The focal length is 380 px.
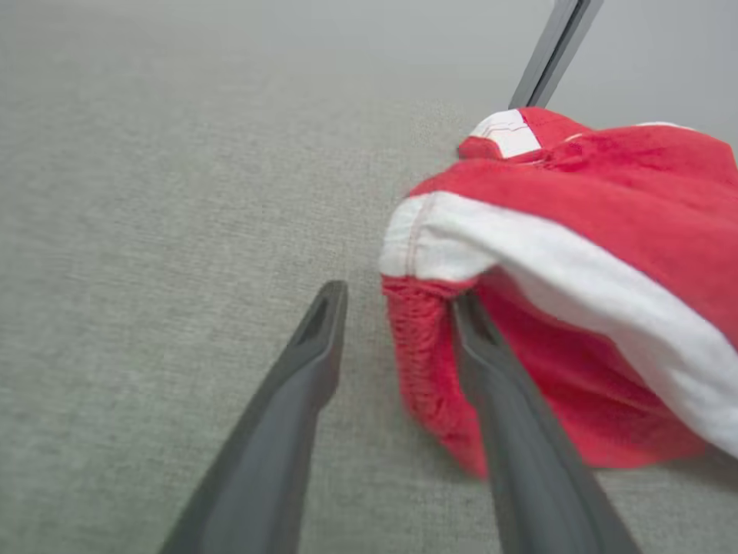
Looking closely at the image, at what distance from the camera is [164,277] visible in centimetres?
14.8

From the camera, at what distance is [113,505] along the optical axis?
0.350 feet

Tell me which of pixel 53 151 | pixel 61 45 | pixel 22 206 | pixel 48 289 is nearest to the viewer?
pixel 48 289

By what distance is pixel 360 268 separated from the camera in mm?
166

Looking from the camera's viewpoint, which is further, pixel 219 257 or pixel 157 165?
pixel 157 165

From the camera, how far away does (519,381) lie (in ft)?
0.236

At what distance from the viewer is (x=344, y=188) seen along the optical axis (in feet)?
0.657

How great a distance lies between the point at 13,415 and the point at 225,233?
3.48 inches

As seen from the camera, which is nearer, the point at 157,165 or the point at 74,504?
the point at 74,504

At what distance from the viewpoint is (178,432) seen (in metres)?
0.119

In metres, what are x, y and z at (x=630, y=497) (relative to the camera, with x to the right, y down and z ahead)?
(0.094, 0.080, 0.125)

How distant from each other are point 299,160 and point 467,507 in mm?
178

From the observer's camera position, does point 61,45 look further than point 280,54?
No

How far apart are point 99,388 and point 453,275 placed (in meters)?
0.112

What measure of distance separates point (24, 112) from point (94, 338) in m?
0.150

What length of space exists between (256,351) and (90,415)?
0.049 metres

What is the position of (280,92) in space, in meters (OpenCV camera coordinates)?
(-0.060, -0.127, 0.261)

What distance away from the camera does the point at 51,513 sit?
0.104 meters

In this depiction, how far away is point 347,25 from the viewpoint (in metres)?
0.573

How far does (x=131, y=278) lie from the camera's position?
14.6 centimetres

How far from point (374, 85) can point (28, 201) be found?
24.3cm

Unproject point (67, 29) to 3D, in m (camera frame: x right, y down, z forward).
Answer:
(-0.217, -0.177, 0.275)

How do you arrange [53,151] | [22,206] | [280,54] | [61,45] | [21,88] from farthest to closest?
[280,54] → [61,45] → [21,88] → [53,151] → [22,206]
